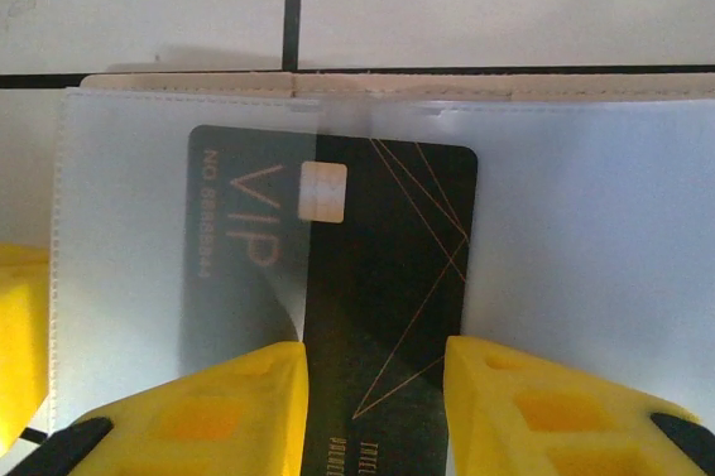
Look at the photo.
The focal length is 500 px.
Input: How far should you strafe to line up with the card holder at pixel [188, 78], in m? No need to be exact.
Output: It comes to 0.04 m to the left.
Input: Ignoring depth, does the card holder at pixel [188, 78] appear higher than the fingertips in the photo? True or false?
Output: True.
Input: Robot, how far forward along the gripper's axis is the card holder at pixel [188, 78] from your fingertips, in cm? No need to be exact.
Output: 5 cm ahead.
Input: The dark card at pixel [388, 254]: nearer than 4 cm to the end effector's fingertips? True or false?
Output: True.
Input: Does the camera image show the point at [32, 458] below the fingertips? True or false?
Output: True.
